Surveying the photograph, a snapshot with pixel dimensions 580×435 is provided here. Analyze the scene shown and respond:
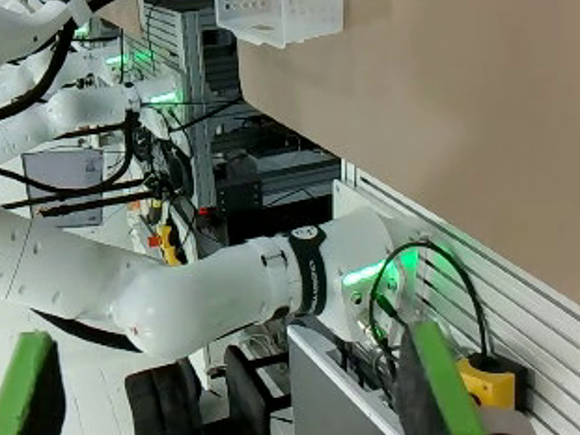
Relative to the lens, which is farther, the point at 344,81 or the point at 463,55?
the point at 344,81

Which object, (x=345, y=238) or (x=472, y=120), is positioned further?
(x=345, y=238)

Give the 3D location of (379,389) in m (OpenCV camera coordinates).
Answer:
(0.143, 0.267, 1.032)

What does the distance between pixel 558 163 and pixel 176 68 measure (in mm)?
1563

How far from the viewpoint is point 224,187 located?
2132 mm

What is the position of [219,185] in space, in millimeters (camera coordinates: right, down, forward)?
(-223, -100, 2141)

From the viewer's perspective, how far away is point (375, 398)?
100.5cm

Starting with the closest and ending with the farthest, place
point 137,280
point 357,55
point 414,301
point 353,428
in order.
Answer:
1. point 357,55
2. point 137,280
3. point 414,301
4. point 353,428

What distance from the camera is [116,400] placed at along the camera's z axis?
2.927m

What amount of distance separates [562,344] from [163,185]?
164.0 centimetres

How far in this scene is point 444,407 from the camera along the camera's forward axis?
0.125m

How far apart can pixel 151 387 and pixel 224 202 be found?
96.8 centimetres

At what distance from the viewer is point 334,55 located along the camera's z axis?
736 mm

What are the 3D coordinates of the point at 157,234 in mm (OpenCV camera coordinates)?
(-438, 58, 2225)

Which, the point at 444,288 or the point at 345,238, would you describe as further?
the point at 345,238

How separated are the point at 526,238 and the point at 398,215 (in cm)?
42.6

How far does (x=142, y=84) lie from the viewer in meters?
2.098

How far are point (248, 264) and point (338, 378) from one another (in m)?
0.309

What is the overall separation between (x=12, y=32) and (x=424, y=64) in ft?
1.692

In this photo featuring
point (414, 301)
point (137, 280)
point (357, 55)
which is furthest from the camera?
point (414, 301)

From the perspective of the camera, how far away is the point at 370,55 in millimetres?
669

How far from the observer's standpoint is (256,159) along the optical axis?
2336 millimetres

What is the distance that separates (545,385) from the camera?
710 millimetres
